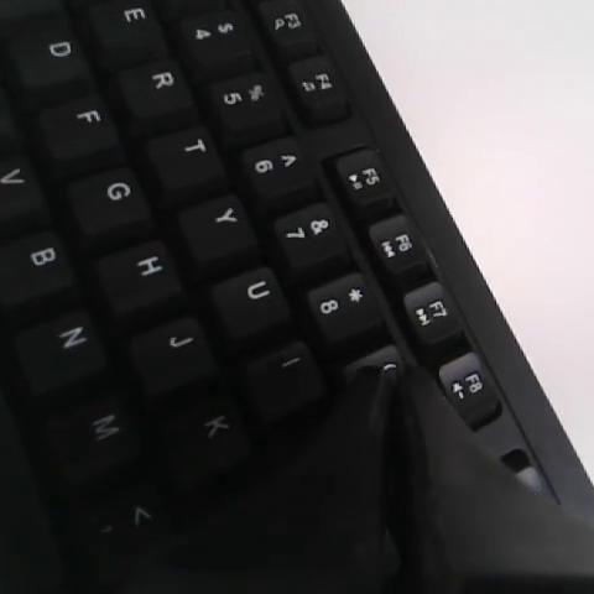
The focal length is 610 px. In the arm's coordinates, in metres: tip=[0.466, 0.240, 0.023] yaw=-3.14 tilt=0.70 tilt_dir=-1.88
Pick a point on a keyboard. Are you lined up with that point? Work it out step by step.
Keyboard: at (225, 235)
Spot straight below the gripper: (371, 446)
Gap right in the image ≈ -0.036 m
Gap up in the image ≈ 0.045 m
Image right, in the arm's axes = (cos(yaw), sin(yaw)) = (cos(-3.14), sin(-3.14)) = (-1.000, -0.002)
Image up, in the arm's axes = (-sin(yaw), cos(yaw)) = (0.002, -1.000)
Move = gap right * image right + gap up * image up = -0.036 * (-1.000, -0.002) + 0.045 * (0.002, -1.000) = (0.036, -0.045) m
Target = tip + move = (0.466, 0.240) + (0.036, -0.045) = (0.502, 0.195) m
Length of the move = sqrt(0.036^2 + (-0.045)^2) = 0.058 m
Lined up (within 0.02 m)? 0.058 >= 0.02, so no
